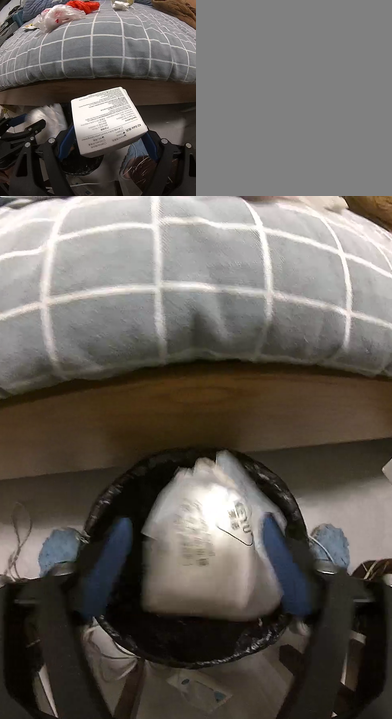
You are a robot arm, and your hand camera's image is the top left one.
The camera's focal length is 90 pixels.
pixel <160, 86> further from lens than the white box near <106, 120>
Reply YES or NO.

YES

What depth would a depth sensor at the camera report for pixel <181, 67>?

0.117 metres

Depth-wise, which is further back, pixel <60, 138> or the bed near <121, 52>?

the bed near <121, 52>

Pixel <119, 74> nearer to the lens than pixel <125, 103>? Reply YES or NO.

NO

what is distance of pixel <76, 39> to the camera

0.124 metres

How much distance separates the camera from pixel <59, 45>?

0.129 metres

